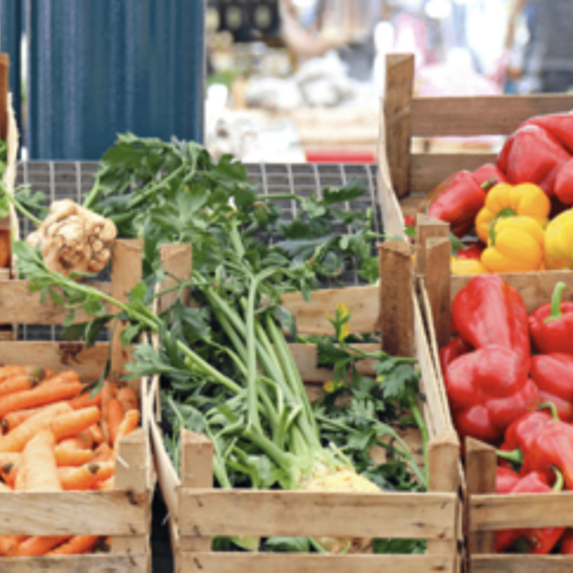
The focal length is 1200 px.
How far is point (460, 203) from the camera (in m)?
2.879
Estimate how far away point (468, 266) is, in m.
2.666
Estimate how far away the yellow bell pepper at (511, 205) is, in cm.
280.3
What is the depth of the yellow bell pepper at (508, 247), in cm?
267.4
